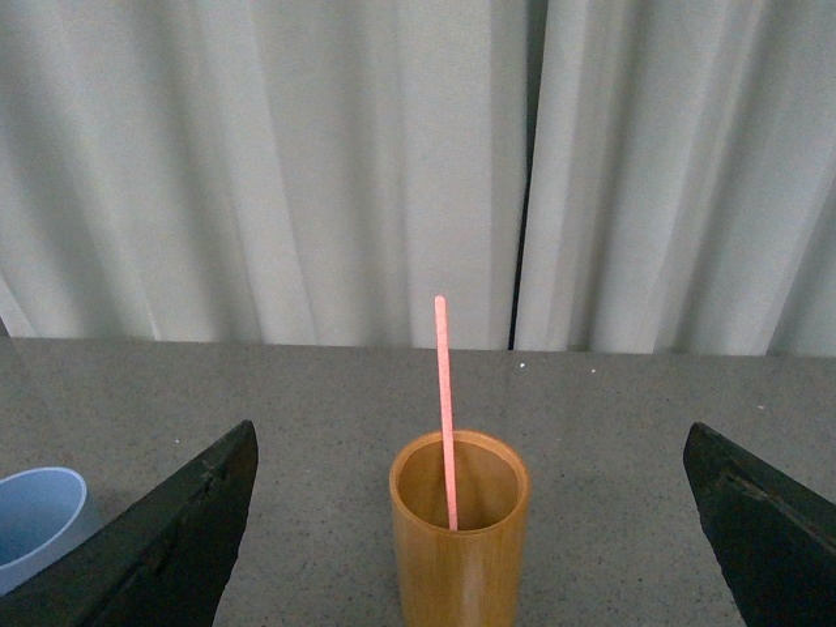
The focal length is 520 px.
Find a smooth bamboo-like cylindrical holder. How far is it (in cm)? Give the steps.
Position in the image: (459, 562)
Edge pixels: (395, 528), (524, 528)
Span in pixels = 524 - 395 = 129 px
Physical span ≈ 7.1 cm
Distance = focal length · physical span / span in pixels = 520 · 7.1 / 129 = 28.6 cm
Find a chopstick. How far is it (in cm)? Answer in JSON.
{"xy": [446, 392], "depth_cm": 31.4}
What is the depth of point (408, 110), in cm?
51.5
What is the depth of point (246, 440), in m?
0.095
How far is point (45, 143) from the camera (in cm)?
59.6
